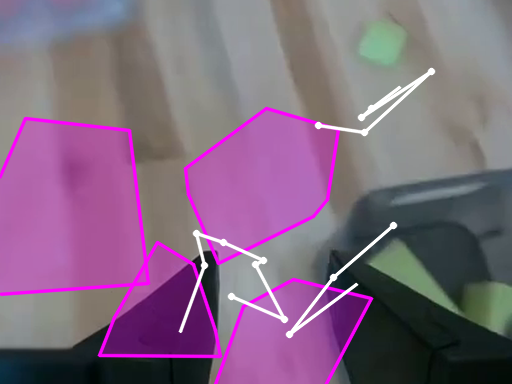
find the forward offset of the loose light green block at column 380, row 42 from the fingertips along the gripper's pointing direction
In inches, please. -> about 9.9 in
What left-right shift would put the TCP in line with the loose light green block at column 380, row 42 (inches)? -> 4.2 in right
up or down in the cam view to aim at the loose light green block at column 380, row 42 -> up
